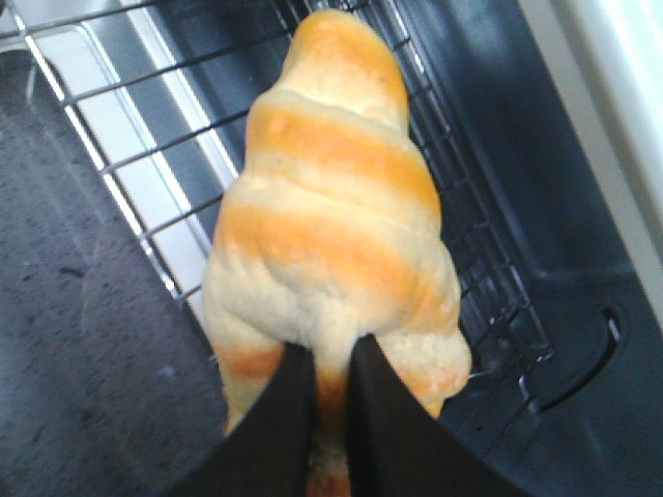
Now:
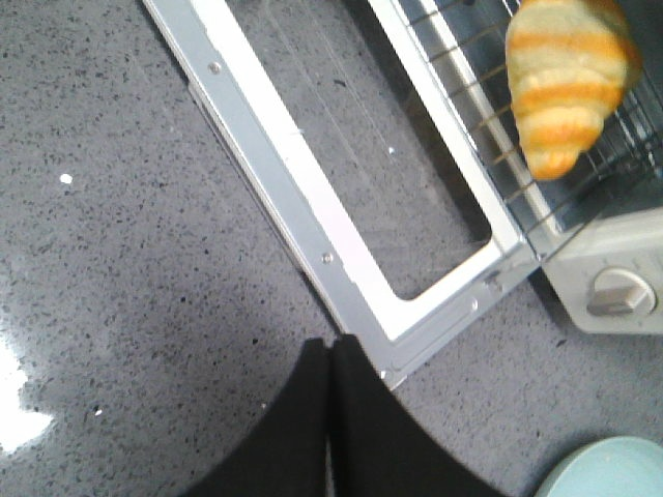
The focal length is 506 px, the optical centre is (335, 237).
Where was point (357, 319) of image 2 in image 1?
out of view
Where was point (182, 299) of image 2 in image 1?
out of view
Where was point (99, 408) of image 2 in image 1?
out of view
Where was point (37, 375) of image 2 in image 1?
out of view
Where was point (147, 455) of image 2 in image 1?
out of view
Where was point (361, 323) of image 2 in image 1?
out of view
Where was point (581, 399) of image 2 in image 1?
out of view
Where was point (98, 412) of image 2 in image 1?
out of view
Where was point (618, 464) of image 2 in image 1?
out of view
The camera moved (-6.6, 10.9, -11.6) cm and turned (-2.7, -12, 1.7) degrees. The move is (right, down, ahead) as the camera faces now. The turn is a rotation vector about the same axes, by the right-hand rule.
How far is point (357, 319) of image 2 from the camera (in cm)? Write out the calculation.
In image 1: out of view, so can't triangulate
Depth ≈ 28.8 cm
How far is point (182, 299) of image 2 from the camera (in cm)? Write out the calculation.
In image 1: out of view, so can't triangulate
Depth ≈ 28.0 cm
